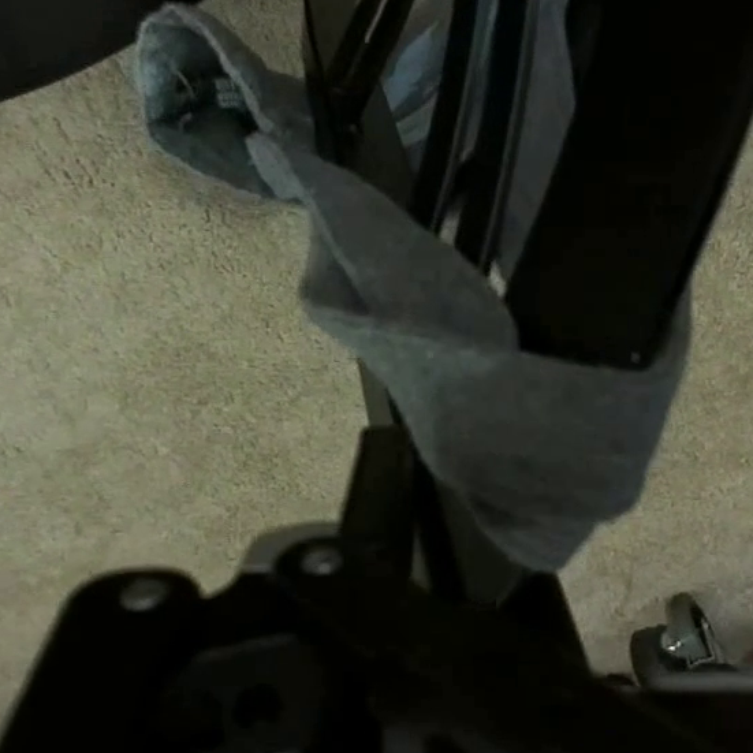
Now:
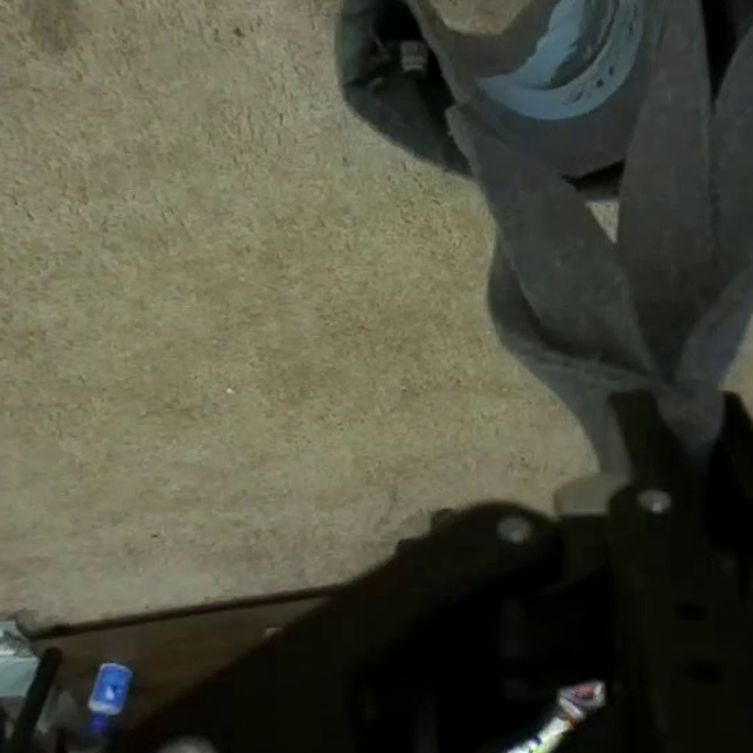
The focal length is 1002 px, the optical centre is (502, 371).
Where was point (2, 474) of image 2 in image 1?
hidden
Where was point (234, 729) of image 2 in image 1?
on the gripper
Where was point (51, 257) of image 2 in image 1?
[297, 376]
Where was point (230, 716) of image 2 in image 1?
on the gripper
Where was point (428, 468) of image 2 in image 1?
[663, 550]
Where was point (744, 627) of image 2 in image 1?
on the gripper
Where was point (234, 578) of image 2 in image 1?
hidden
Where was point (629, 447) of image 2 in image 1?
on the gripper
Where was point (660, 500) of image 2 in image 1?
on the gripper
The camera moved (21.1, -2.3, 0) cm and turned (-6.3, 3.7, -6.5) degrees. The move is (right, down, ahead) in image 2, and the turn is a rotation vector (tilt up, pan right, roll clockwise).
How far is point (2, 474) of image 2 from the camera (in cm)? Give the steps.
In image 1: hidden, so can't triangulate
Depth by eye ≈ 138.8 cm
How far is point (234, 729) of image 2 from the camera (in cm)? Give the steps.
In image 1: it moves with the camera, so can't triangulate
Depth by eye ≈ 8.8 cm
